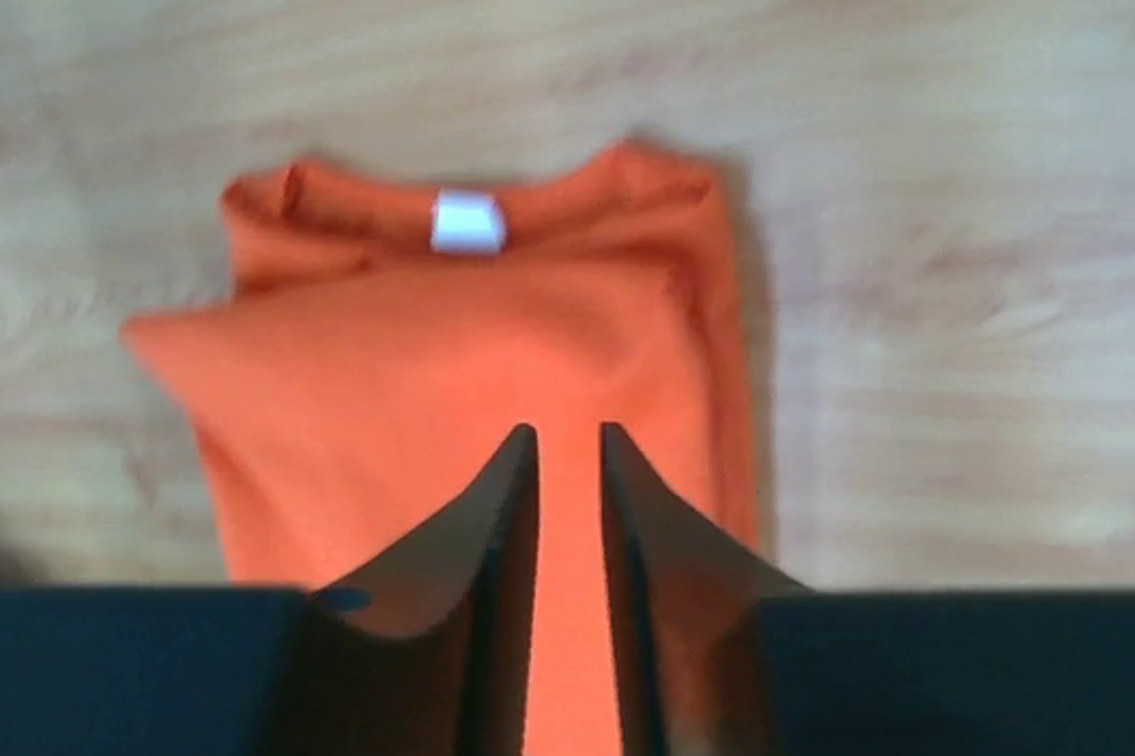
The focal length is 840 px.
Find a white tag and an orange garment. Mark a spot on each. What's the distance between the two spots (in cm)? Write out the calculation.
White tag: at (467, 220), depth ~ 28.1 cm
Orange garment: at (372, 361), depth ~ 27.8 cm
Offset across the image ~ 5.7 cm
Depth offset = 28.1 - 27.8 = 0.3 cm
Straight-line distance = sqrt(offset across the image**2 + depth offset**2) = sqrt(5.7**2 + 0.3**2) = 5.7 cm
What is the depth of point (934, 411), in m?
0.250
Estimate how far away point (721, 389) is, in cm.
25.7
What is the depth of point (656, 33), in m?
0.251
